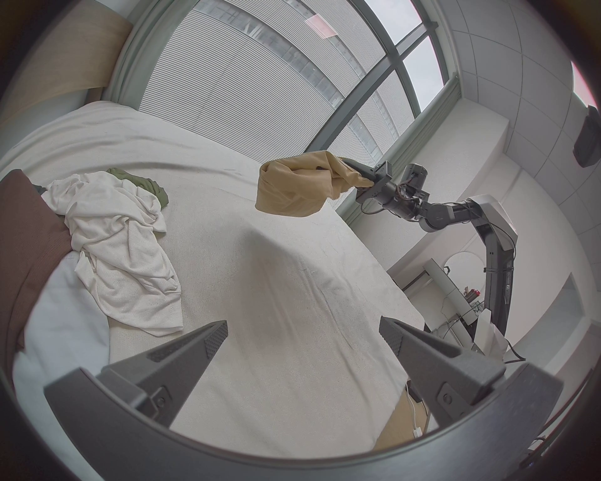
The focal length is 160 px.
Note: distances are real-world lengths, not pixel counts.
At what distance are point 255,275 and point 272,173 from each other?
21.1 centimetres

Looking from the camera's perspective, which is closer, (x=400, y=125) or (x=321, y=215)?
(x=321, y=215)

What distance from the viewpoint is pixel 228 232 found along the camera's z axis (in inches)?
14.86

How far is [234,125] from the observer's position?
94.5 cm

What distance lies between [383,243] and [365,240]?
247 mm

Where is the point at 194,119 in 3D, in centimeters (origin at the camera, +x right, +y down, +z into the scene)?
(-68.7, -79.0, 78.4)

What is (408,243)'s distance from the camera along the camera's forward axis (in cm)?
169.2

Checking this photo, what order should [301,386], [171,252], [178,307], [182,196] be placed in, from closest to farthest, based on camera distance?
[178,307], [301,386], [171,252], [182,196]

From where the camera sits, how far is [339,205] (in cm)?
189.5

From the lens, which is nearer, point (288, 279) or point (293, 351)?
point (293, 351)

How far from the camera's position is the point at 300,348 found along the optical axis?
270 millimetres

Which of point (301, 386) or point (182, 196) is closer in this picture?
point (301, 386)

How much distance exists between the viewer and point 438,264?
187.4 centimetres

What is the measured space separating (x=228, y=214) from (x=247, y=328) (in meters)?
0.307

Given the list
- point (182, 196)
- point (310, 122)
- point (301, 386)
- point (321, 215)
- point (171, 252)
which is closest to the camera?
point (301, 386)

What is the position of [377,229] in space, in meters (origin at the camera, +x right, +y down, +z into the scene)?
(0.996, -0.143, 1.938)

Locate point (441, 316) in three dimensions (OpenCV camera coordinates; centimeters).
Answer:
(207.4, 111.2, 175.6)

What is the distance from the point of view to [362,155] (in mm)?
1541

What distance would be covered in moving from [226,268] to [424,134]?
2.419 meters

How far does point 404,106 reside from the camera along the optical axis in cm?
127.1

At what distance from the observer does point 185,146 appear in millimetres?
547

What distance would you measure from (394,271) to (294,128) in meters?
2.059

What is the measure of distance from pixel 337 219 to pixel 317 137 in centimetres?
76.8
